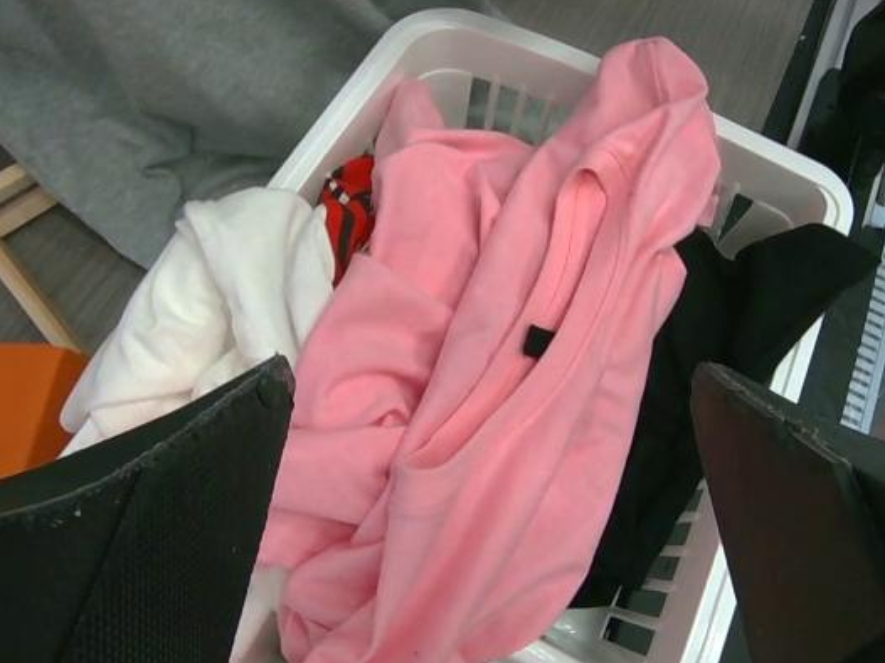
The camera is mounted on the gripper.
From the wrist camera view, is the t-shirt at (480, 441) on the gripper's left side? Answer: yes
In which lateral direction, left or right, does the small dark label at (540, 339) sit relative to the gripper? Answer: right
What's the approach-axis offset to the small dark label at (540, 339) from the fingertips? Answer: 11.5 centimeters
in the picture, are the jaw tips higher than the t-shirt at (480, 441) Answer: yes
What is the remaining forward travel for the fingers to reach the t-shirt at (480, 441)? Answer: 5.9 centimeters
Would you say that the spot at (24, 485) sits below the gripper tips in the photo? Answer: yes
